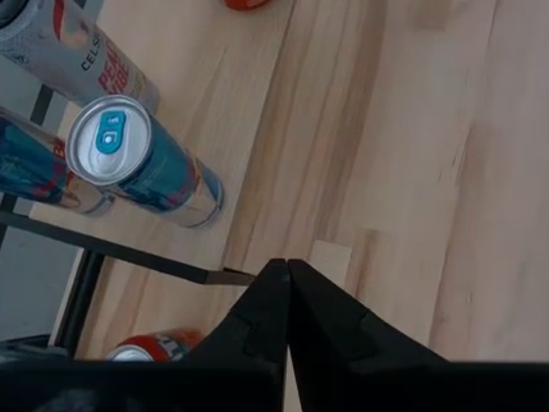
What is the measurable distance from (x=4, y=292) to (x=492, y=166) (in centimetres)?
165.8

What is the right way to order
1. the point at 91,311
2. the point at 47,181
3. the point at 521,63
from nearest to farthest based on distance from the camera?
the point at 47,181, the point at 521,63, the point at 91,311

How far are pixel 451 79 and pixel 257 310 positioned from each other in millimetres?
474

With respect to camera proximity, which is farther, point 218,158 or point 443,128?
point 443,128

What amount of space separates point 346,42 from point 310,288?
18.88 inches

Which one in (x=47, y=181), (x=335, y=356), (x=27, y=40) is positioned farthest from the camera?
(x=47, y=181)

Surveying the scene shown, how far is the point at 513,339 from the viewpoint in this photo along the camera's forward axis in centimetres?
40.8

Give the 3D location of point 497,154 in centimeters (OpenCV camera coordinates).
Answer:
(23.4, -5.4, 44.7)

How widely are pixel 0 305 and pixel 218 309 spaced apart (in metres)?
1.410

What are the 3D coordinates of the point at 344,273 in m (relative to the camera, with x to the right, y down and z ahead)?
(0.075, 0.073, 0.451)

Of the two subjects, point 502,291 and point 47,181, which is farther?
point 502,291

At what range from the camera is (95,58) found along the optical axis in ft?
0.913

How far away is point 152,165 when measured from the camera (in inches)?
8.72

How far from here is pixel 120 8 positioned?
0.402 m

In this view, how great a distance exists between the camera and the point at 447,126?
18.23 inches

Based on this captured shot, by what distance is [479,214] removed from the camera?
1.438ft

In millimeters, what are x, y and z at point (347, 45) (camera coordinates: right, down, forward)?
(88, -194, 506)

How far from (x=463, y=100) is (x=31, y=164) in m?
0.429

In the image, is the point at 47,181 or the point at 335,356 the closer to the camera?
the point at 335,356

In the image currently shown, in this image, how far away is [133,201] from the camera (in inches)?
9.58

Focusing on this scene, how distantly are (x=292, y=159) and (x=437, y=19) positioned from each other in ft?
0.766

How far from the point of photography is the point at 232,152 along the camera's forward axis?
34.6 cm

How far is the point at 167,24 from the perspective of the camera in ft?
1.270
